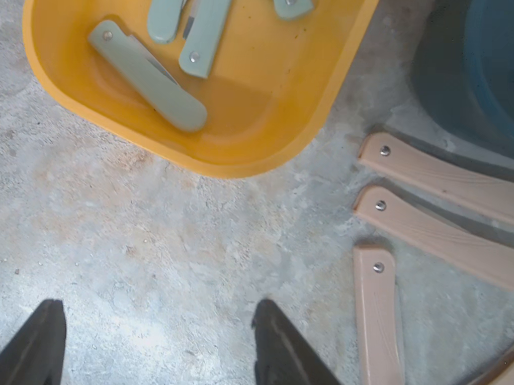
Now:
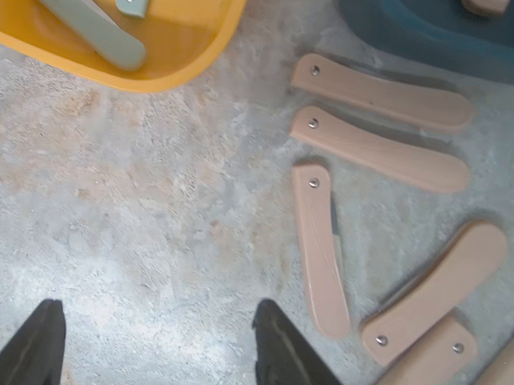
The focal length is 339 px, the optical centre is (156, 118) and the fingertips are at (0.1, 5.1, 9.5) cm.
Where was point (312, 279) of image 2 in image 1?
[371, 366]
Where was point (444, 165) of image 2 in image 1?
out of view
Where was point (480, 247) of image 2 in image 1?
out of view
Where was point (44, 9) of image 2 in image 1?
[102, 60]
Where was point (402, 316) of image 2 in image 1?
out of view
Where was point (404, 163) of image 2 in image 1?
[475, 256]
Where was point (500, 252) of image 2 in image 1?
out of view
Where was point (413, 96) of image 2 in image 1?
[489, 189]
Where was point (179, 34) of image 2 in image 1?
[243, 98]
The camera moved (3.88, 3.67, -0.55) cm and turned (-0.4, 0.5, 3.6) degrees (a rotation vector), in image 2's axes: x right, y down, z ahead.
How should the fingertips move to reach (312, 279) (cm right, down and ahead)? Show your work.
Same point in image 1: (371, 366)
Lens distortion: small
With the camera's turn undone = (371, 366) rotated by (0.4, -0.5, -3.6) degrees = (381, 347)
Parallax in x = 381 - 312 = 69 px
Pixels from centre = 381 - 156 = 225 px
Depth = (focal length * move right - pixels from centre * move ahead) / parallax = (339 * 3.88 - 225 * (-0.55)) / 69 = (1315.32 - (-123.75)) / 69 = 1439.07 / 69 = 20.9 cm
Right of the camera ≈ 9.7 cm
Down from the camera ≈ 9.3 cm
From the fingertips = (right, down, depth) - fingertips = (9.7, 9.3, 20.9) - (0.1, 5.1, 9.5) = (9.6, 4.2, 11.4) cm
Between the fingers? no
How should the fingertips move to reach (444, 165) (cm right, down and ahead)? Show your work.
Same point in image 1: out of view, so can't triangulate
Estimated depth ≈ 19.8 cm
Right of the camera ≈ 16.9 cm
Down from the camera ≈ 2.5 cm
From the fingertips = (right, down, depth) - fingertips = (16.9, 2.5, 19.8) - (0.1, 5.1, 9.5) = (16.8, -2.6, 10.3) cm
Between the fingers? no
